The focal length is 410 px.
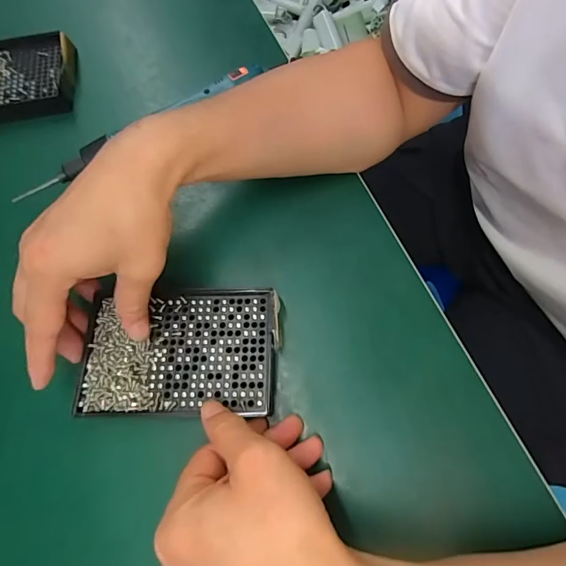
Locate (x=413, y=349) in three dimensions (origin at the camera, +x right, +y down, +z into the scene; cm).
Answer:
(10.1, 4.6, 31.7)

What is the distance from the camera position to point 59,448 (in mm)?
347

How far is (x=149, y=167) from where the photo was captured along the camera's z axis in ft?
0.811

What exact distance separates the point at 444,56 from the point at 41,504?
42.9cm

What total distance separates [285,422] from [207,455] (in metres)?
0.061

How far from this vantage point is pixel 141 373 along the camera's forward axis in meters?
0.316

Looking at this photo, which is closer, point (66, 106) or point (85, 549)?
point (85, 549)

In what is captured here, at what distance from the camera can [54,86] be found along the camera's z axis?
1.302 feet

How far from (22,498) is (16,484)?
0.011m

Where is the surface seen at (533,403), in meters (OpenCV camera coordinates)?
(0.265, 0.120, 0.441)

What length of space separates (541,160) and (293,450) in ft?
0.870

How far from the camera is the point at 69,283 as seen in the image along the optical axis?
0.832 ft

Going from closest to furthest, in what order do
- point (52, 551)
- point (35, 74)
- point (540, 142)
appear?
point (540, 142) < point (52, 551) < point (35, 74)

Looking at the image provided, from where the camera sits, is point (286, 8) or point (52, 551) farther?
point (286, 8)

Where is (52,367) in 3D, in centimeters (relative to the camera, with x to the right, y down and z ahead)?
(-15.0, 5.1, 29.3)

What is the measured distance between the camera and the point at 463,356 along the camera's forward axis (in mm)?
309

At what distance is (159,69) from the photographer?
40.8cm

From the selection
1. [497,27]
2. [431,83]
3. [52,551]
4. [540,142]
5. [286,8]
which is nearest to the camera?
[497,27]

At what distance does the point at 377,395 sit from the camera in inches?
12.44

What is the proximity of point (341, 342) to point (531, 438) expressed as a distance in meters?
0.252

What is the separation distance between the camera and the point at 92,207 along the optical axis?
24.0cm

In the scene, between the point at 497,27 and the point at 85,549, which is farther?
the point at 85,549

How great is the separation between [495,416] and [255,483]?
0.582ft
